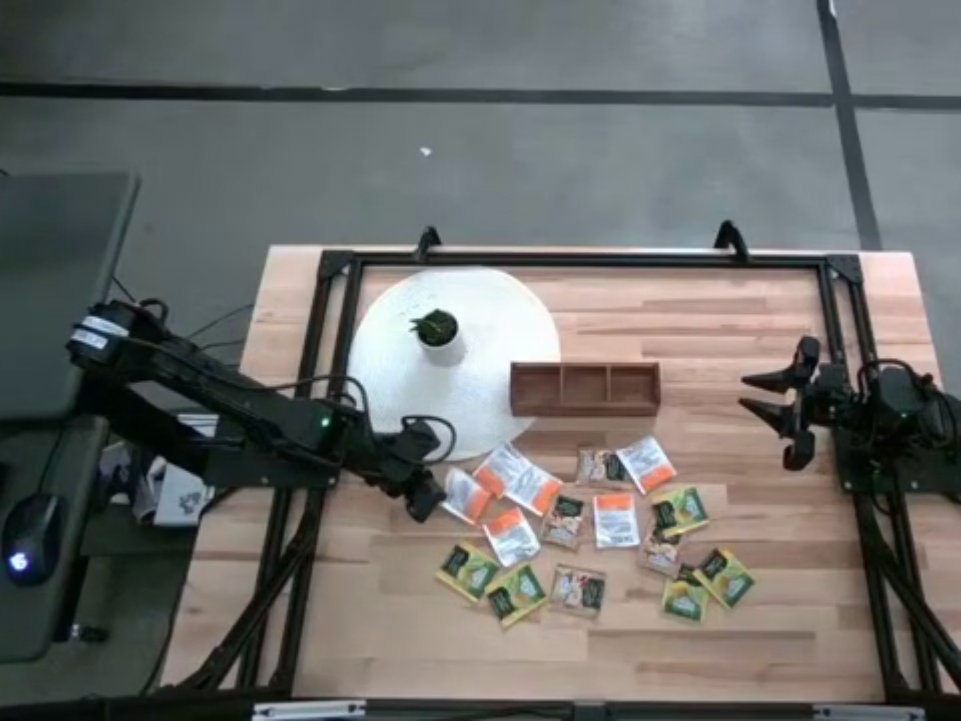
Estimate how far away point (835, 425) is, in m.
0.867
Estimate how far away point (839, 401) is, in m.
0.806
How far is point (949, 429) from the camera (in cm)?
84.3
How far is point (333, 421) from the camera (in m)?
0.846
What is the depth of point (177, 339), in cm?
72.9
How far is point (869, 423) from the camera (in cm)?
85.4
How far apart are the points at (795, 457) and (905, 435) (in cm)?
16.9
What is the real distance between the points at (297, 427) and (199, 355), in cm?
14.5
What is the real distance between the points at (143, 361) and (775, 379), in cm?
80.0
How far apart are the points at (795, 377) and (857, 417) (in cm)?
9.5
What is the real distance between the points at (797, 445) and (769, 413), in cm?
7.0
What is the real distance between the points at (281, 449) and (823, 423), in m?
0.751
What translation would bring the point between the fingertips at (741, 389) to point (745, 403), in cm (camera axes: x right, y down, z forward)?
0.3, 1.9, -1.1
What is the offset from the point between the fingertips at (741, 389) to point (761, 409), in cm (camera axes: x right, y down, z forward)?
2.2, 2.7, -2.0
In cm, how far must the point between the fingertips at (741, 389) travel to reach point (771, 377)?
4.5
